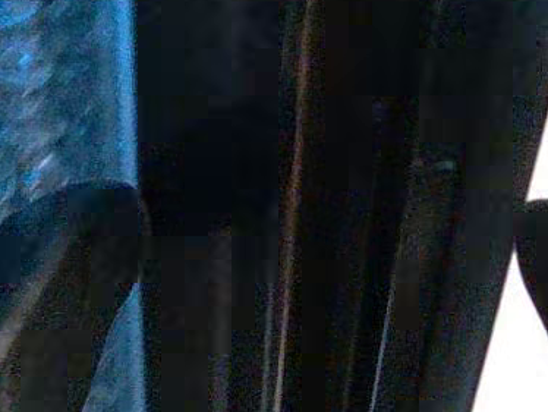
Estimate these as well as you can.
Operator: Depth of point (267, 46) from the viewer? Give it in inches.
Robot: 3.6 in
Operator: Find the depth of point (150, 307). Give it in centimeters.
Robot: 11.5 cm
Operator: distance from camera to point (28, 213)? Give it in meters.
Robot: 0.081 m
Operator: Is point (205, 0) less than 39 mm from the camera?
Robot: no
